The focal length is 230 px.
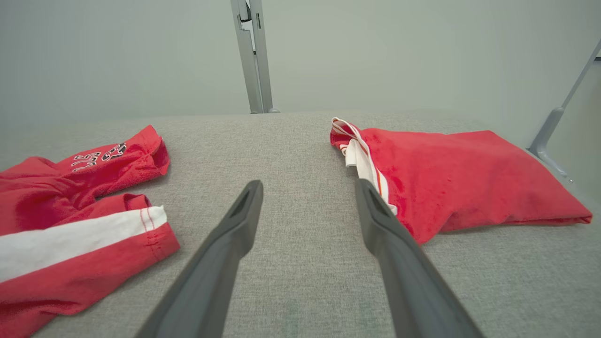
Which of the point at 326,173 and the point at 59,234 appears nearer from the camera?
the point at 59,234

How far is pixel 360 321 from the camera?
0.147 meters

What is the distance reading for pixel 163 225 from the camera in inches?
6.70

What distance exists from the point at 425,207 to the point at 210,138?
285 mm

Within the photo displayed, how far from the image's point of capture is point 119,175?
0.804 feet

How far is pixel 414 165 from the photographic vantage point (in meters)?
0.212

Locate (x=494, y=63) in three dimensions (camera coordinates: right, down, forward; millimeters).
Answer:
(569, -304, 646)

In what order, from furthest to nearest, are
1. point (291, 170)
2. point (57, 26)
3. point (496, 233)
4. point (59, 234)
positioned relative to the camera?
point (57, 26) > point (291, 170) > point (496, 233) > point (59, 234)

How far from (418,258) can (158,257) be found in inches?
7.02

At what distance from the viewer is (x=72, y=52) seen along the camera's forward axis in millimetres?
640

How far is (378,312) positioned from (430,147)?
0.546ft

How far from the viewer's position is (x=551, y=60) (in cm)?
63.0

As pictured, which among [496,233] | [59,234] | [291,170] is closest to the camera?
[59,234]

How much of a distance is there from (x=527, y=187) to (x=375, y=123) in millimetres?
208

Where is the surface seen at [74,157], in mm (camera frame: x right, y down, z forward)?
(-274, -12, 273)

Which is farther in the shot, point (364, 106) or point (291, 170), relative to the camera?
point (364, 106)

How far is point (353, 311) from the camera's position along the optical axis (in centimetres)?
15.1

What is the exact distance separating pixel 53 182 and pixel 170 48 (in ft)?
1.902

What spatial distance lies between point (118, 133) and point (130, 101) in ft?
1.534

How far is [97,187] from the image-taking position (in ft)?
0.750

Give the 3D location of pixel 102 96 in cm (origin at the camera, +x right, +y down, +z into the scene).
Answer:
(-62.7, -23.0, 72.0)

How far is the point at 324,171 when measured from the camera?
26.3cm

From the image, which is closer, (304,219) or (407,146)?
(304,219)
